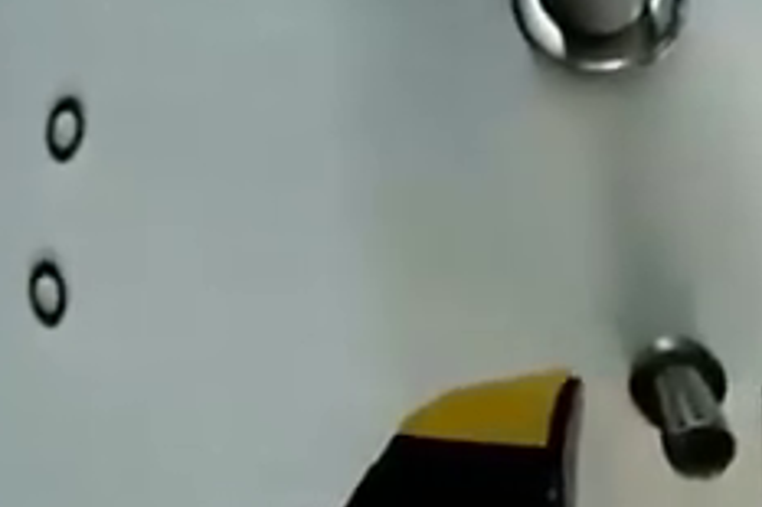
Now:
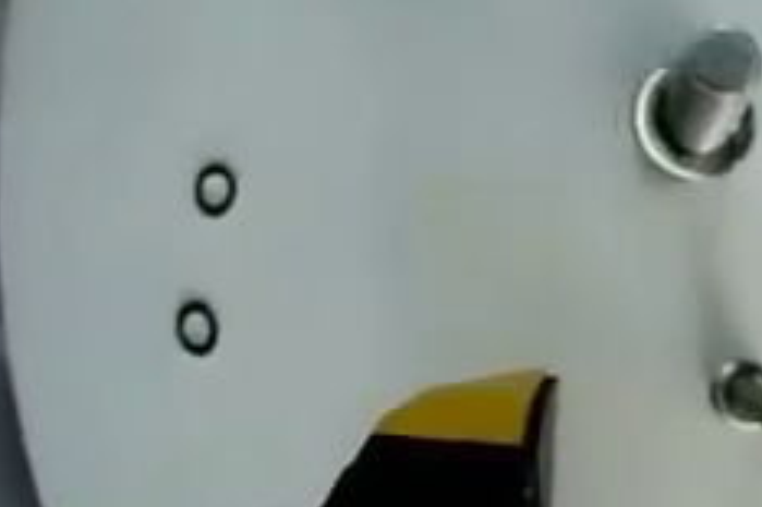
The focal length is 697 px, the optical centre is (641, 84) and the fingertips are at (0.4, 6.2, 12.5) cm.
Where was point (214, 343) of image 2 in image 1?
[64, 310]
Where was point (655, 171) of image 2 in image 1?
[555, 70]
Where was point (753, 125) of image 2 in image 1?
[684, 7]
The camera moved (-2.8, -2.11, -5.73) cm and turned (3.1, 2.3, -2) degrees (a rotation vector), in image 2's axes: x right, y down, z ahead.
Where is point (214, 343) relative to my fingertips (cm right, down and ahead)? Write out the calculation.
In image 1: (64, 310)
Lens distortion: too large to triangulate
Depth ≈ 18.4 cm
Right of the camera ≈ -13.9 cm
Down from the camera ≈ 8.4 cm
Offset = (right, down, depth) - fingertips = (-13.9, 8.4, 18.4) - (0.4, 6.2, 12.5) = (-14.3, 2.2, 5.9) cm
Between the fingers? no
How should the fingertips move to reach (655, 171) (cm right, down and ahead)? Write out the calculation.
In image 1: (555, 70)
Lens distortion: small
With the camera's turn undone = (555, 70) rotated by (-3.1, -2.3, 2) degrees = (526, 104)
Parallax in x = 526 - 655 = -129 px
Pixels from centre = 526 - 641 = -115 px
Depth = (focal length * move right - pixels from centre * move ahead) / parallax = (697 * (-2.8) - (-115) * (-5.73)) / (-129) = (-1951.6 - 658.95) / (-129) = -2610.55 / (-129) = 20.2 cm
Right of the camera = (x - centre x) * depth / focal length = (655 - 641) * 20.2 / 697 = 0.4 cm
Down from the camera = (y - centre y) * depth / focal length = (171 - 84) * 20.2 / 697 = 2.5 cm
Offset = (right, down, depth) - fingertips = (0.4, 2.5, 20.2) - (0.4, 6.2, 12.5) = (0.0, -3.7, 7.7) cm
Between the fingers? no
